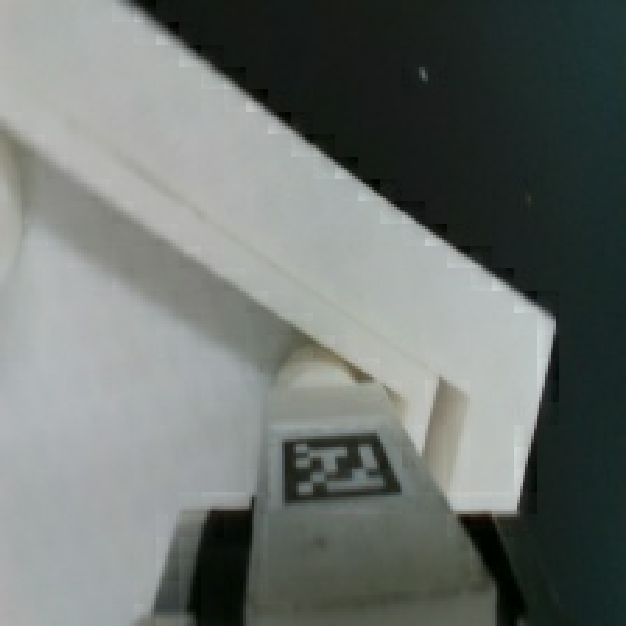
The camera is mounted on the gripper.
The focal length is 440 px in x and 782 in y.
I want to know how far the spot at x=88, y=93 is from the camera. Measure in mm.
113 mm
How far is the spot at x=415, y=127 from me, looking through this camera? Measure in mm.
147 mm
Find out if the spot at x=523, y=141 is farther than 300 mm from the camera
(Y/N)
N
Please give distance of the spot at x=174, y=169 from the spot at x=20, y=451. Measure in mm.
79 mm
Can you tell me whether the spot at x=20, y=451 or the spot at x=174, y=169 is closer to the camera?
The spot at x=174, y=169
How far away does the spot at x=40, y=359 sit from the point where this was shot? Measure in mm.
141 mm
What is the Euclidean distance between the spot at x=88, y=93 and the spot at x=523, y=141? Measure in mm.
134 mm
